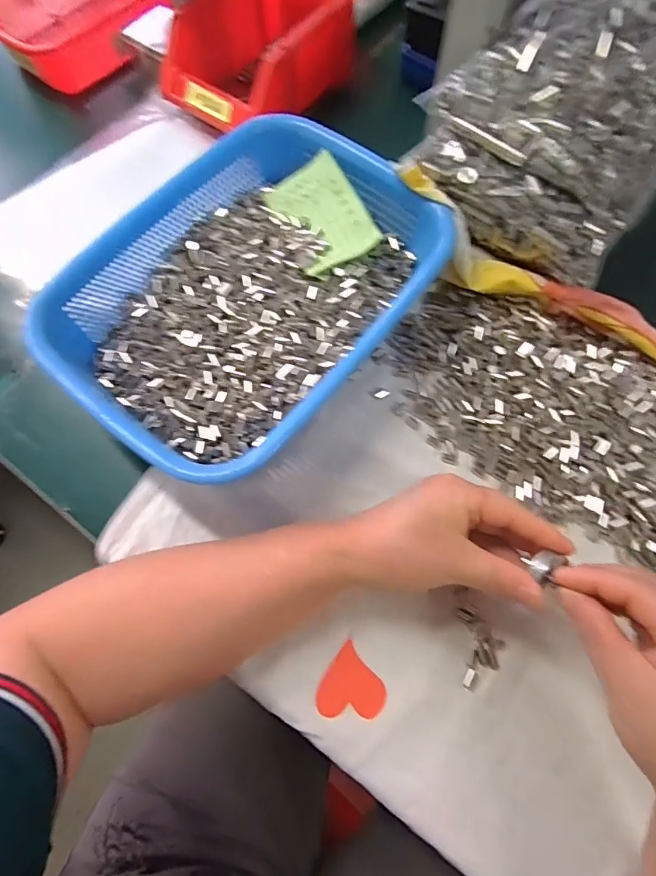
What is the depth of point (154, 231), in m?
0.307
